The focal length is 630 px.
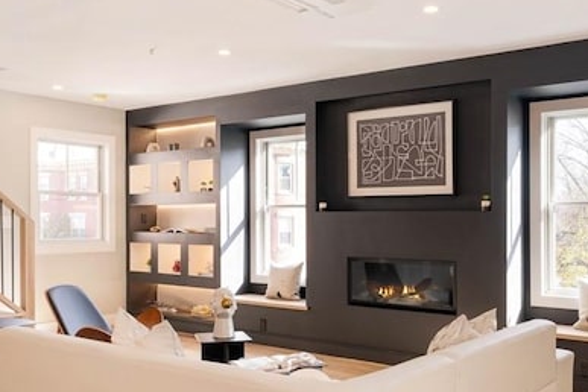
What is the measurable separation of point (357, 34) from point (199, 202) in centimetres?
329

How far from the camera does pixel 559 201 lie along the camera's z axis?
17.6ft

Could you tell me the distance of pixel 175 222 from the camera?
8067 mm

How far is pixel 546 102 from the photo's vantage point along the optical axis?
5.42m

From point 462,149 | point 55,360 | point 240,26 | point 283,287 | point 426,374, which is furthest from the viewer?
point 283,287

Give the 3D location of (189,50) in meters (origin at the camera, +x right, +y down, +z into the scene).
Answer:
(-0.86, -1.19, 5.31)

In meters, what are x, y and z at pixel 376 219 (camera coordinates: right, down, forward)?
(0.77, 0.22, 5.88)

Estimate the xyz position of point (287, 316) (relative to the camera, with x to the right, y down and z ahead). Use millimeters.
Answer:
(-61, 1254, 6490)

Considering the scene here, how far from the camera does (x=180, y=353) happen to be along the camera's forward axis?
2989mm

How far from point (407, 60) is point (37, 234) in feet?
14.8

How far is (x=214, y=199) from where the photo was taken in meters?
7.21

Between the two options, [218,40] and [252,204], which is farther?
[252,204]

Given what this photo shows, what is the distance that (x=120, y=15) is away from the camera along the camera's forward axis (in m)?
4.44

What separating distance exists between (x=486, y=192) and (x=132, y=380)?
3791mm

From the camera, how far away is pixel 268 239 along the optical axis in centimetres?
731

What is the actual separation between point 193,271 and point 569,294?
427 centimetres

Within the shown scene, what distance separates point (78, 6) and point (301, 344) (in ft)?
12.4

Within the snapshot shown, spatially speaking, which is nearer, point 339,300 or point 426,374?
point 426,374

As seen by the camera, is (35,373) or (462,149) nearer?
(35,373)

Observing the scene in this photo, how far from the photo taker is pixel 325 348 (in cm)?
619

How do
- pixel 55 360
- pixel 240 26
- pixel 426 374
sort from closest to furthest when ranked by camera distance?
pixel 426 374, pixel 55 360, pixel 240 26

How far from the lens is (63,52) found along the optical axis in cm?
539

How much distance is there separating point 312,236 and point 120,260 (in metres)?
2.94
